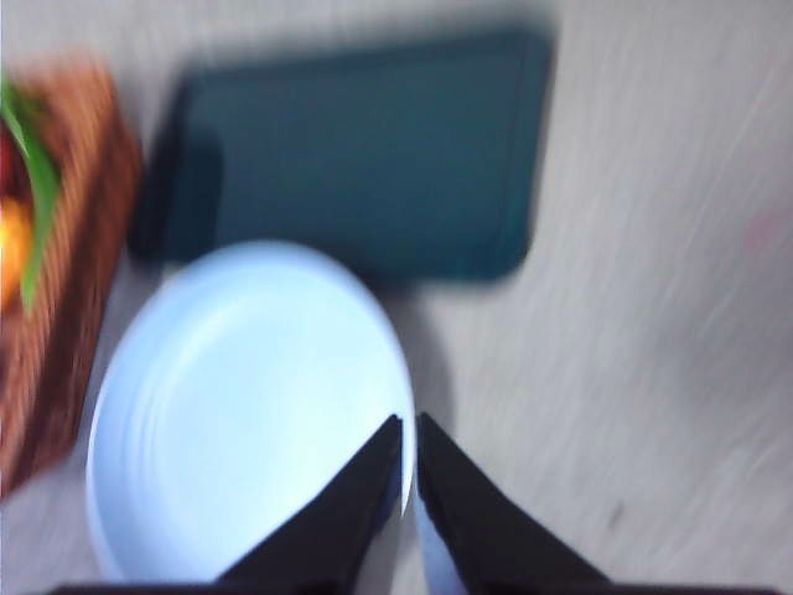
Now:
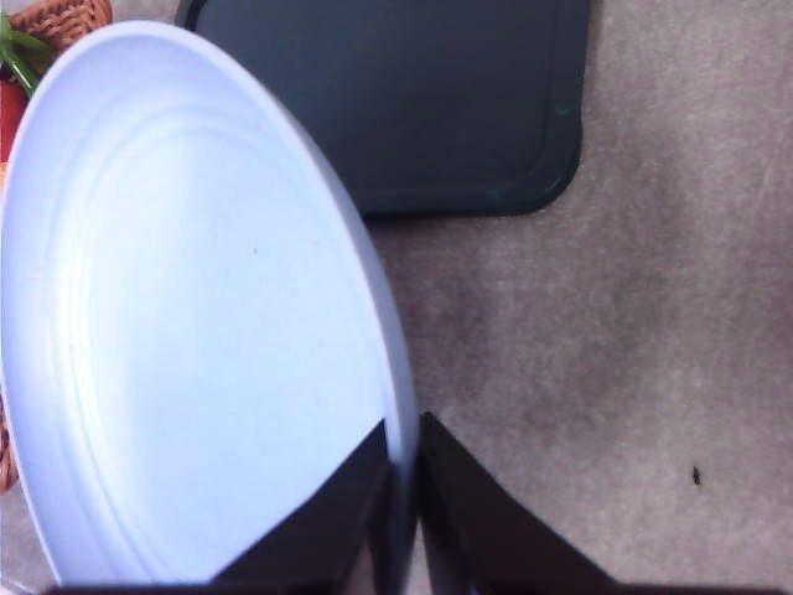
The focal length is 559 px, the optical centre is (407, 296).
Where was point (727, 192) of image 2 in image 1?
[646, 284]
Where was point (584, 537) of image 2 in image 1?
hidden
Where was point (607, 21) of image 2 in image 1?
[557, 134]
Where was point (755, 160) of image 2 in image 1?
[667, 260]
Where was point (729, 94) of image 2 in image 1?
[649, 205]
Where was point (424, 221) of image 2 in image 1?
[398, 285]
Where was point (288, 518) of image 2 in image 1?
on the gripper
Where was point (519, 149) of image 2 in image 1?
[482, 232]
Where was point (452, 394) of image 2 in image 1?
hidden
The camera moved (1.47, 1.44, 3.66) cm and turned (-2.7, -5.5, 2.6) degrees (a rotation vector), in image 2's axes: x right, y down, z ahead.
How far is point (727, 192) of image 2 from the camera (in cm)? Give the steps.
Same point in image 1: (646, 284)
Lens distortion: small
Without the rotation = (646, 284) rotated by (2.7, 5.5, -2.6) degrees = (712, 244)
Parallax in y = 244 - 192 = 52 px
Pixels from centre = 244 - 296 = -52 px
Depth = (focal length · move down - pixels from centre · move ahead) / parallax = (559 · 1.44 - (-52) · 3.66) / 52 = (804.96 - (-190.32)) / 52 = 995.28 / 52 = 19.1 cm
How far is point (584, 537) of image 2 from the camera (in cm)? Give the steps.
Same point in image 1: hidden, so can't triangulate
Depth ≈ 19.5 cm
